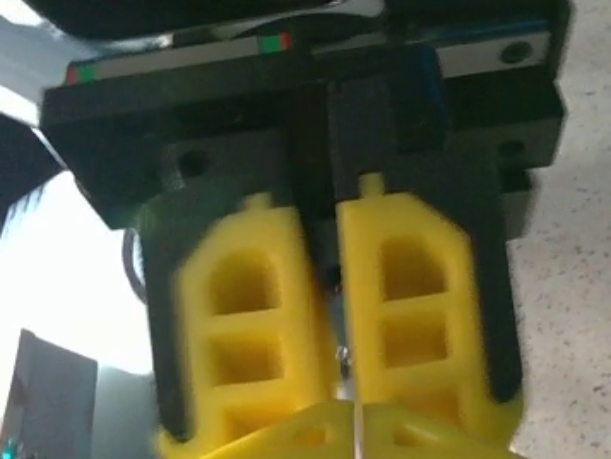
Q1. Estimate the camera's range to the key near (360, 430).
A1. The camera is 8.1 centimeters from the key near (360, 430).

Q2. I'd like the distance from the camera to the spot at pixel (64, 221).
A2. It's 86.4 centimeters away.

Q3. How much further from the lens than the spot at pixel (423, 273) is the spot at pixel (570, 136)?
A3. Looks like 33.8 centimeters.

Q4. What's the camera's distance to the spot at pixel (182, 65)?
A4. About 12.5 centimeters from the camera.

